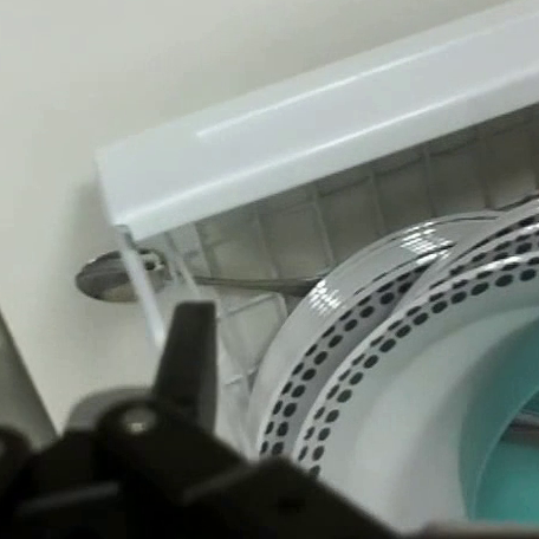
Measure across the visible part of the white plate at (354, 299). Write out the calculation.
True size ≈ 15.5 cm
Opposite edges: (247, 426), (434, 219)
Size in pixels = sqrt((434 - 247)^2 + (426 - 219)^2) = 279 px
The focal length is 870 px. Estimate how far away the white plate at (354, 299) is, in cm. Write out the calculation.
Distance from the camera = focal length * true size / size in pixels = 870 * 15.5 / 279 = 48.3 cm
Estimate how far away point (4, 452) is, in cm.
10.6
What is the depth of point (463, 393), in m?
0.443
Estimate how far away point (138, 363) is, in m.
0.483
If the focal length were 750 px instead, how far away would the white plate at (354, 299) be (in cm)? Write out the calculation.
Distance from the camera = focal length * true size / size in pixels = 750 * 15.5 / 279 = 41.7 cm
